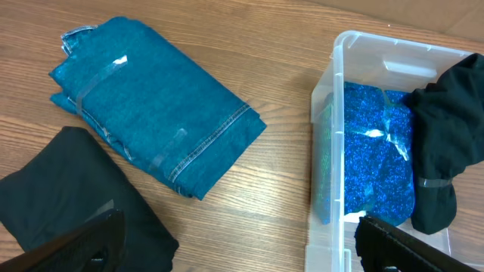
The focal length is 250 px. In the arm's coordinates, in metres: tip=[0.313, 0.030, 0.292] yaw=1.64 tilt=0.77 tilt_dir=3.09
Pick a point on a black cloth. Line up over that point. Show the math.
Black cloth: at (446, 105)
Where the gripper would land: (218, 216)
Offset right in the picture ~ 0.318 m
Offset up in the picture ~ 0.155 m
Picture right, in the arm's axes = (cos(yaw), sin(yaw)) = (cos(1.64), sin(1.64)) = (-0.069, 0.998)
Picture up, in the arm's axes = (-sin(yaw), cos(yaw)) = (-0.998, -0.069)
Move = offset right * picture right + offset up * picture up = 0.318 * (-0.069, 0.998) + 0.155 * (-0.998, -0.069) = (-0.177, 0.307) m
Target = tip + move = (0.313, 0.030) + (-0.177, 0.307) = (0.136, 0.337) m
Length of the move = sqrt((-0.177)**2 + 0.307**2) = 0.354 m
Lined up before moving (within 0.02 m)? 0.354 >= 0.02, so no
